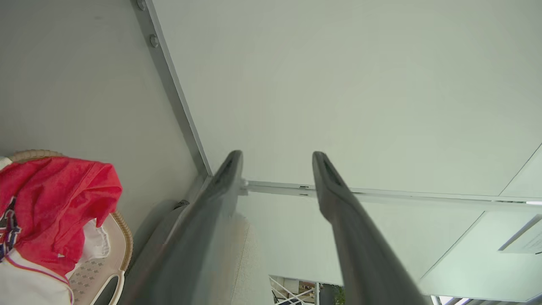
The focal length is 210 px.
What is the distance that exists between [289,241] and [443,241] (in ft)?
2.53

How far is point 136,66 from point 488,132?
114.9cm

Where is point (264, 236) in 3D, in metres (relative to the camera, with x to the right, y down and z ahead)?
(-0.040, 0.442, 1.173)

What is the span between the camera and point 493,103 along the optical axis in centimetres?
57.2

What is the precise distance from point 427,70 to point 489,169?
1.581 feet

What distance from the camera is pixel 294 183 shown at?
90.6cm

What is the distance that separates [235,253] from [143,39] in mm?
740

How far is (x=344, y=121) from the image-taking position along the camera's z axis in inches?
27.31

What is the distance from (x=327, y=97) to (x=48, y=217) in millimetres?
696

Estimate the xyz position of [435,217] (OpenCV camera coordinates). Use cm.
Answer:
(72.1, 25.4, 86.9)

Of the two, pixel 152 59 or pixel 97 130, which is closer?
pixel 97 130

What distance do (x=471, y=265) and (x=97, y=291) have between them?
1597 mm

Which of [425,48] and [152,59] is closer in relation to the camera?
[425,48]

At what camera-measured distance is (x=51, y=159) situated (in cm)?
27.9

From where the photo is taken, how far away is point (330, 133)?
72.9cm

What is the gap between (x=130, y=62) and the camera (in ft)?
1.98

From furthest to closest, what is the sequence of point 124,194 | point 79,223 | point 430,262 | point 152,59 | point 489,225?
1. point 430,262
2. point 489,225
3. point 152,59
4. point 124,194
5. point 79,223

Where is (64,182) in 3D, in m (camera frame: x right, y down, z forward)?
(-0.312, 0.036, 0.290)

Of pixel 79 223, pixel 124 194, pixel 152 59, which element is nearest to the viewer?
pixel 79 223

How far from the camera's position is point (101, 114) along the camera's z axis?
518 mm

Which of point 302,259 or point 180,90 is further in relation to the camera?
point 302,259

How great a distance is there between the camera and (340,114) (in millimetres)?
683

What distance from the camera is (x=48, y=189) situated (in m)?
0.28
